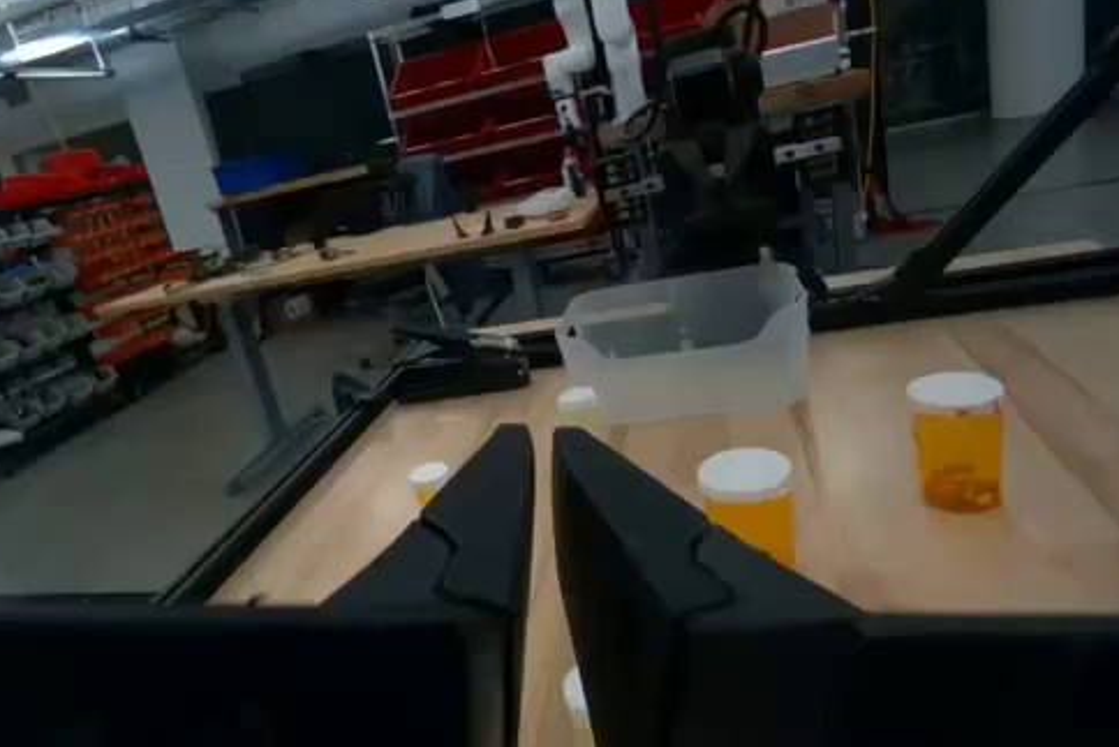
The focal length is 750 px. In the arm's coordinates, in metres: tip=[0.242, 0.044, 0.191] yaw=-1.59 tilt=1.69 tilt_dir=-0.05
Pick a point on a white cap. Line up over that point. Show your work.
White cap: pixel (745, 477)
Going straight down, the gripper lands: below the picture
Offset right in the picture: about 0.093 m
Offset up in the picture: about 0.242 m
Picture right, in the arm's axes = (cos(yaw), sin(yaw)) = (cos(-1.59), sin(-1.59)) = (-0.019, -1.000)
Picture up, in the arm's axes = (-sin(yaw), cos(yaw)) = (1.000, -0.019)
Move = offset right * picture right + offset up * picture up = 0.093 * (-0.019, -1.000) + 0.242 * (1.000, -0.019) = (0.240, -0.098) m
Goal = tip + move = (0.242, 0.044) + (0.240, -0.098) = (0.482, -0.054) m
Distance to move = sqrt(0.240^2 + (-0.098)^2) = 0.259 m
Already lined up (within 0.02 m)? 0.259 >= 0.02, so no
